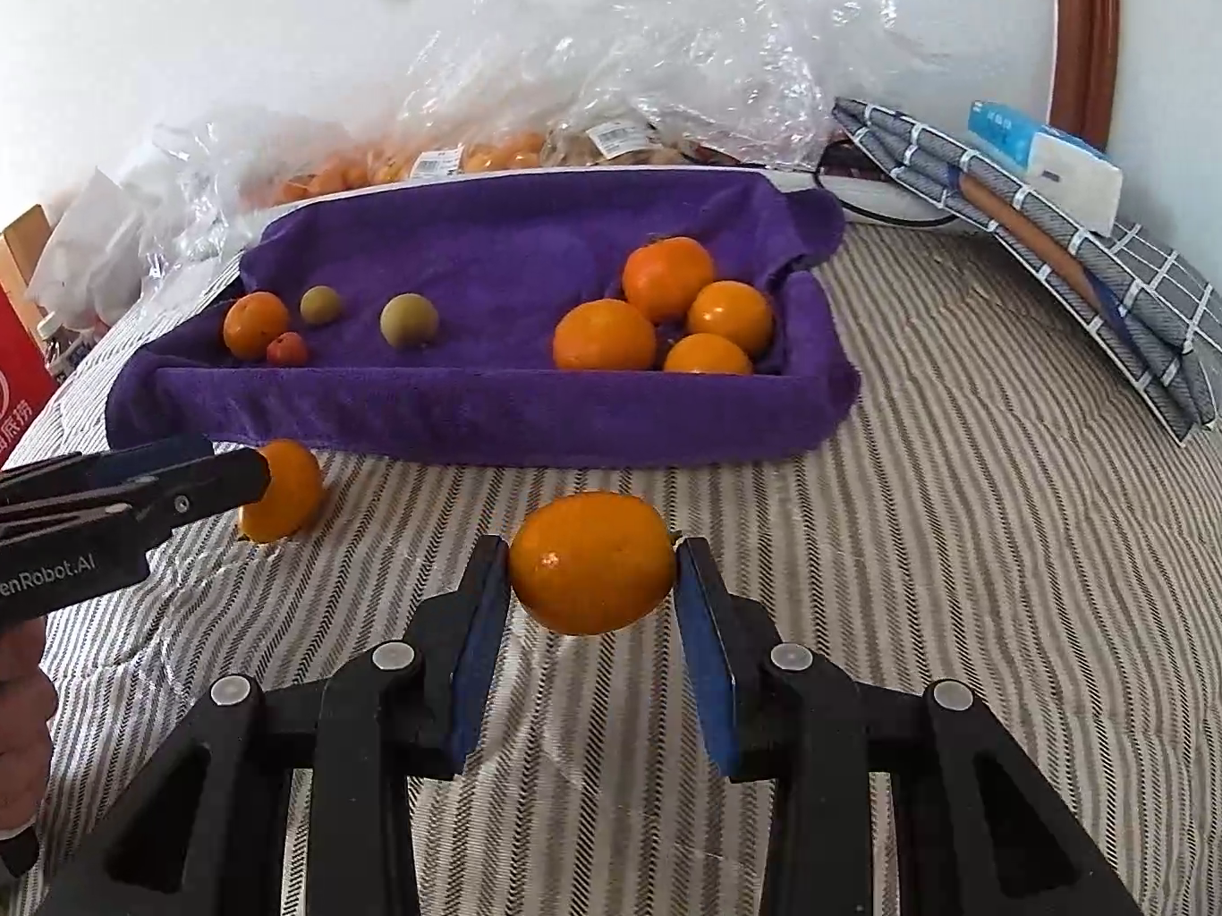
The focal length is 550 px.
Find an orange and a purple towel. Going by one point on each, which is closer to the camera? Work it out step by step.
Orange: at (589, 560), depth ≈ 10.6 cm
Purple towel: at (504, 253), depth ≈ 31.6 cm
Comparison: 10.6 < 31.6
Closer to the camera: orange
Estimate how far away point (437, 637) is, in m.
0.08
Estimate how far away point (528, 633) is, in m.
0.15
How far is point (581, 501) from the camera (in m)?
0.12
